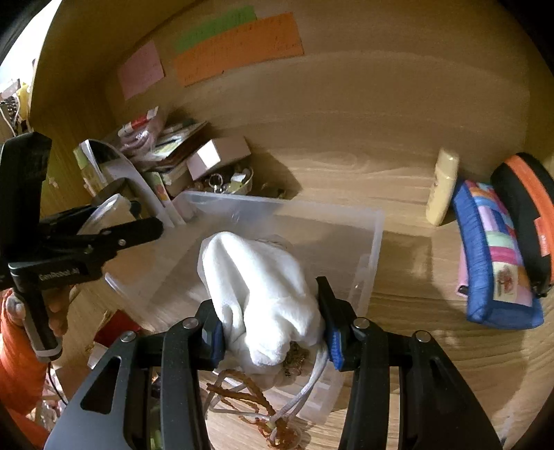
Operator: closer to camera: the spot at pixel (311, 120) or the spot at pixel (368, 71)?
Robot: spot at pixel (368, 71)
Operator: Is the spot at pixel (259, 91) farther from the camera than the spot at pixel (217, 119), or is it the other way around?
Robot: spot at pixel (217, 119)
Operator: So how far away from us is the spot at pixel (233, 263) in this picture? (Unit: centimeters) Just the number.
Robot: 9.8
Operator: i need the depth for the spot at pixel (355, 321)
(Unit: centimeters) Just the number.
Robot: 7.9
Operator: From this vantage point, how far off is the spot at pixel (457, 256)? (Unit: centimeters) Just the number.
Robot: 18.8
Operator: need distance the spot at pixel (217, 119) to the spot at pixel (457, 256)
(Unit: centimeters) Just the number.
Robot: 39.3
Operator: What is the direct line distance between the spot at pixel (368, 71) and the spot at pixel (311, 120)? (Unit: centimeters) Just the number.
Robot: 10.4
